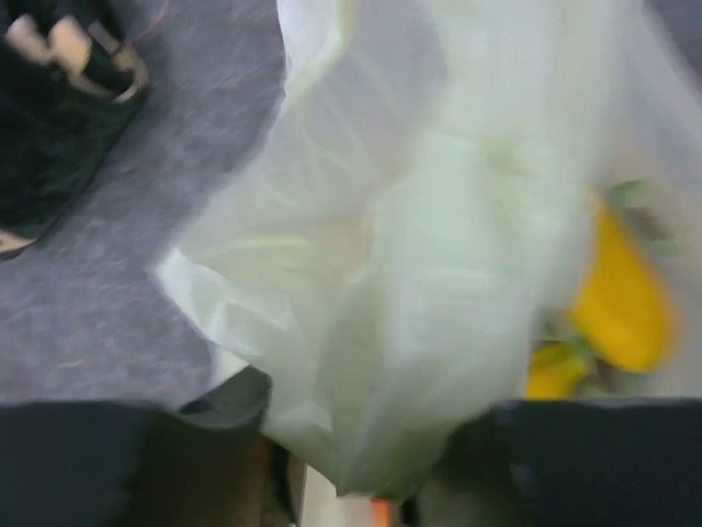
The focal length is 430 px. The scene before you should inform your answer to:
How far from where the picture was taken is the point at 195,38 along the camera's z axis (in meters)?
0.379

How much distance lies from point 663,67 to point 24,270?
59.7cm

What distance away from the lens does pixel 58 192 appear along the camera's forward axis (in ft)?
1.292

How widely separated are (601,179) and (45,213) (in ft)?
1.543

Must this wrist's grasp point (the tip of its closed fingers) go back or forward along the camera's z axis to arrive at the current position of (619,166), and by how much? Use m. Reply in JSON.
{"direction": "forward", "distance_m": 0.112}

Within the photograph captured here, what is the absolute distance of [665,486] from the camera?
0.030 metres

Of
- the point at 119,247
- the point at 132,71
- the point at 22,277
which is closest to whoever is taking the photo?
the point at 132,71

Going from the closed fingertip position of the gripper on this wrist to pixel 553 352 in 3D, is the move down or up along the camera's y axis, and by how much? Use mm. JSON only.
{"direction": "down", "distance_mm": 30}

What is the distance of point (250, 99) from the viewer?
1.177ft

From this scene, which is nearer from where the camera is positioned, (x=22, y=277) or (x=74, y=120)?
(x=74, y=120)

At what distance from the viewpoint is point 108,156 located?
419mm

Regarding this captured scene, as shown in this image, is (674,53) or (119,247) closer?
(674,53)

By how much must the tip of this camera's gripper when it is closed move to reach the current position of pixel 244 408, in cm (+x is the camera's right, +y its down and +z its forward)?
(-1.6, 0.4, -7.6)

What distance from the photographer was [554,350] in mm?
246

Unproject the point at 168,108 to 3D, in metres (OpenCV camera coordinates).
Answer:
(-0.166, -0.143, 0.391)

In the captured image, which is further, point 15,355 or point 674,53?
point 15,355

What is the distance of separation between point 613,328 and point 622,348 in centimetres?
1.1

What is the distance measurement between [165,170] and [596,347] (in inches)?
14.53

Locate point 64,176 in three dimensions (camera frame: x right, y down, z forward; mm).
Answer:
(-255, -79, 380)

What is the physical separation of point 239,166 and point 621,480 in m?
0.364

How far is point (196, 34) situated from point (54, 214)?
0.732 feet

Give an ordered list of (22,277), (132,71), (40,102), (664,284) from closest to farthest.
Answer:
(664,284), (40,102), (132,71), (22,277)

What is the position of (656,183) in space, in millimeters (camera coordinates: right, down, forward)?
(184, -48, 254)

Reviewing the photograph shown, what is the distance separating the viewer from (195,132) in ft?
1.246

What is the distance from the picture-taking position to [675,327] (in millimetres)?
250

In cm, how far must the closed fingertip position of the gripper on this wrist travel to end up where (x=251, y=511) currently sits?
8.4

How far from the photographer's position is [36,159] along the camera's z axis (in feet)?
1.178
